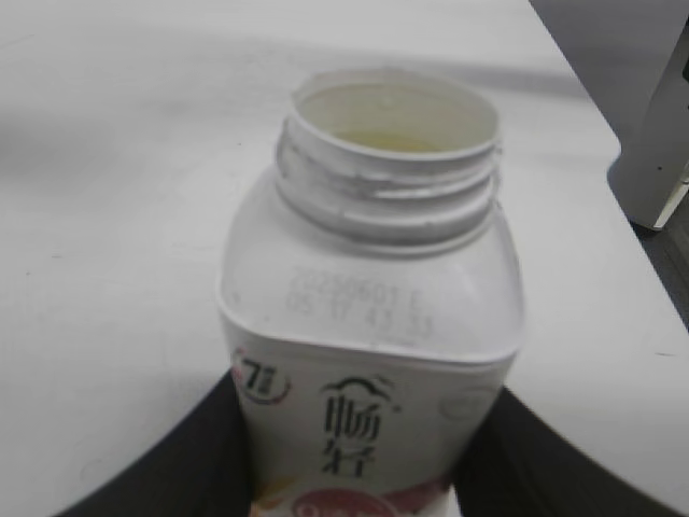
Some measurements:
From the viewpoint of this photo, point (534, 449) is 0.08 metres away.
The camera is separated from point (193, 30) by 0.43 metres.
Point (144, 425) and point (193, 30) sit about 0.35 metres from each other.
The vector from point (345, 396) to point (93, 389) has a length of 0.12 metres.
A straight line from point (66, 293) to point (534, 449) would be 0.18 metres long.
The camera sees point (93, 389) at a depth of 0.17 metres.
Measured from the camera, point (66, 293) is 0.20 metres away.
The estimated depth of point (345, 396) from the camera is 0.08 metres.
